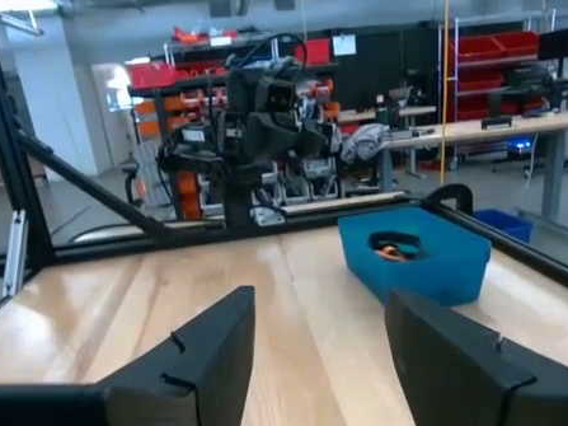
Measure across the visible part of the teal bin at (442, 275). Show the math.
Real size ≈ 18.0 cm
Opposite edges: (344, 253), (488, 259)
Apparent size = sqrt((488 - 344)^2 + (259 - 253)^2) = 144 px
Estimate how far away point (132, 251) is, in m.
0.741
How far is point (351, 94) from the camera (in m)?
4.287
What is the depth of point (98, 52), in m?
4.856
